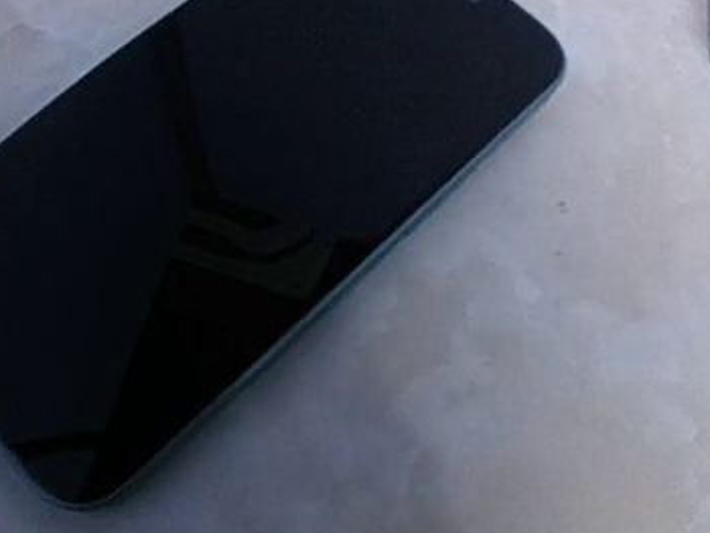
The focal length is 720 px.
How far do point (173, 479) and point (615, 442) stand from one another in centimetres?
8.8

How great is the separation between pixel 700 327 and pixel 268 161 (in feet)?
0.34

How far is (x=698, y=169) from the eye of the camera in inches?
6.58

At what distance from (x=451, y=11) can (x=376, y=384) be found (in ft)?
0.28

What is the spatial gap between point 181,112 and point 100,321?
0.148 ft

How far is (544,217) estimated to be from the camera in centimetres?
15.4

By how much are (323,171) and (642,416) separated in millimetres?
83

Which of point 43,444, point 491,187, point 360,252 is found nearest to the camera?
point 43,444

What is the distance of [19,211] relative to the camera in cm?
12.7

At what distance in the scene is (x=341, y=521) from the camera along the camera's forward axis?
0.12 metres

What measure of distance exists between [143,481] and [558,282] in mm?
93

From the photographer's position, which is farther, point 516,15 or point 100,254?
point 516,15

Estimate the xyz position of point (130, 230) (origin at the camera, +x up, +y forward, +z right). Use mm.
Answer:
(7, 129, -41)

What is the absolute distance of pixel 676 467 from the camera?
0.14 meters

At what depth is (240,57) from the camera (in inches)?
5.71

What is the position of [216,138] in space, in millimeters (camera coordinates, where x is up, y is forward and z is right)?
(25, 137, -27)

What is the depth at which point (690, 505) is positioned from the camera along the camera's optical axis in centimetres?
13.6

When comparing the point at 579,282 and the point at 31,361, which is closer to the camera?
the point at 31,361

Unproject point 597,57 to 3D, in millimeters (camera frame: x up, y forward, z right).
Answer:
(54, 174, 63)

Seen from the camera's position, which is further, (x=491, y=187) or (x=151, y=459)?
(x=491, y=187)

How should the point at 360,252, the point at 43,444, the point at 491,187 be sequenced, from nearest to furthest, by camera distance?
the point at 43,444 → the point at 360,252 → the point at 491,187

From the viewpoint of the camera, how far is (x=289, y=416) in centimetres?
13.0

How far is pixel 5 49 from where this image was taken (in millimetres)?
150
